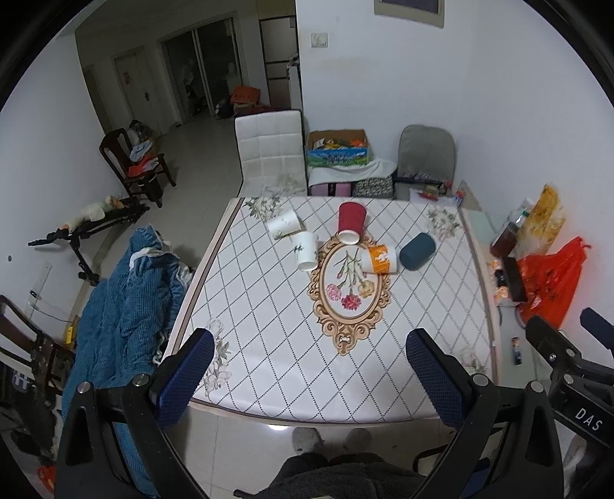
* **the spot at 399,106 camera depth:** 1.101 m
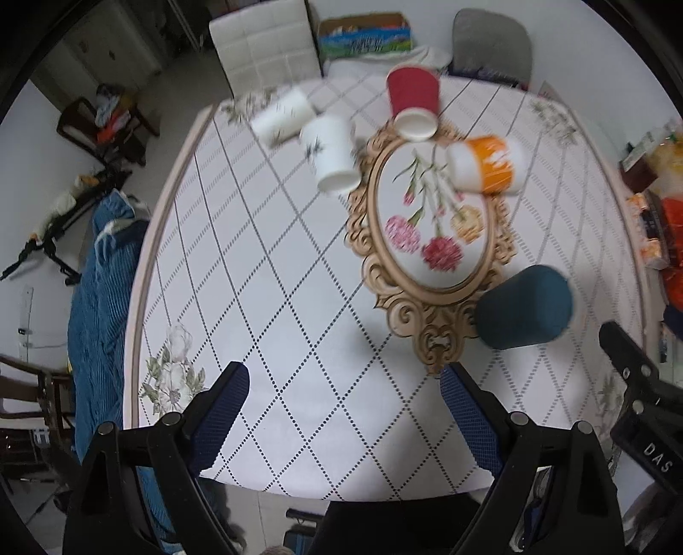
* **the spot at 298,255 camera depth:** 0.311 m
